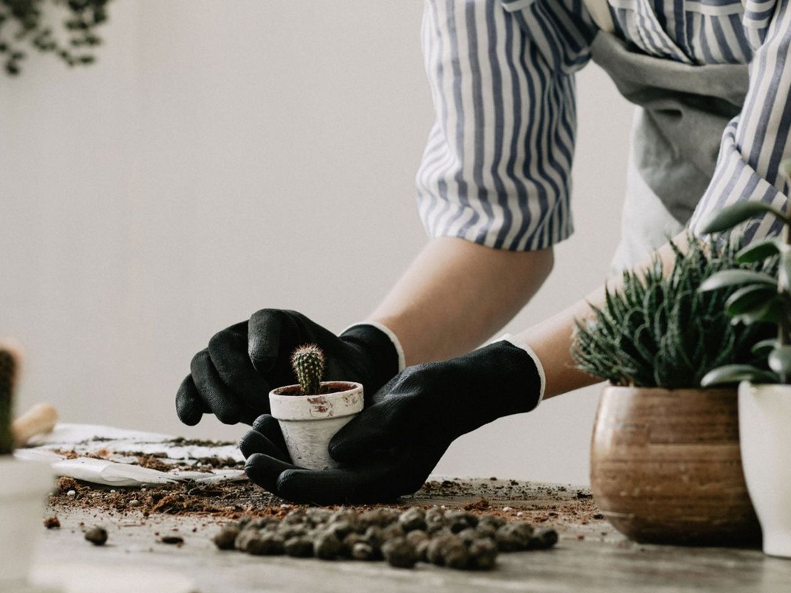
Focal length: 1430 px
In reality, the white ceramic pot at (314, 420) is 65 mm wide.
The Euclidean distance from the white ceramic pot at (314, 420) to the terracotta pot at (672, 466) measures 284 mm.
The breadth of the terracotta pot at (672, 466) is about 115 mm.
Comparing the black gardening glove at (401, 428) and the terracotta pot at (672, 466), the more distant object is the black gardening glove.
